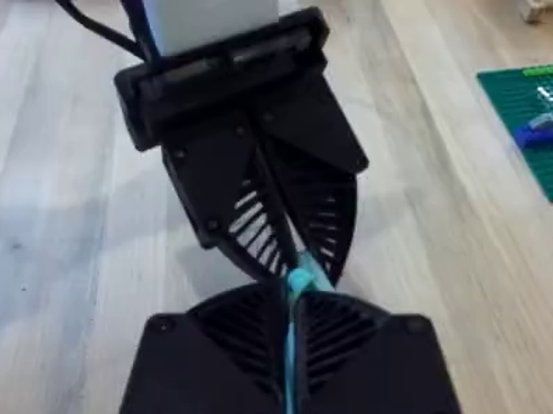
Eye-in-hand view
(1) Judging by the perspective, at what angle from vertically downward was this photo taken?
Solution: 41 deg.
